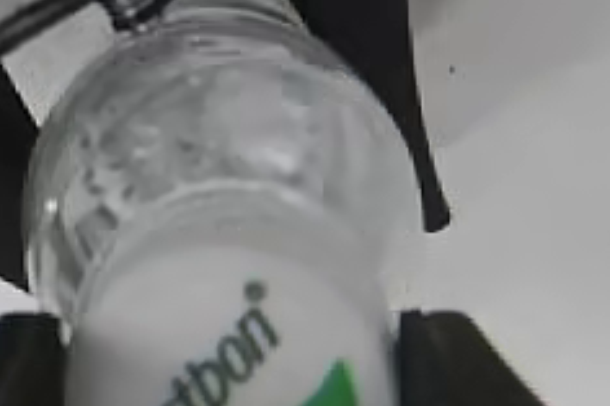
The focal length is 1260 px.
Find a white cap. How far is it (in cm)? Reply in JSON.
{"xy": [231, 368], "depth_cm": 11.0}
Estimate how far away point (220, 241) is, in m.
0.111
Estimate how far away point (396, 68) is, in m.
0.217
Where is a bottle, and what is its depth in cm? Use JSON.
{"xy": [249, 293], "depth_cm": 10.9}
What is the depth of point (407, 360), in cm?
11.1
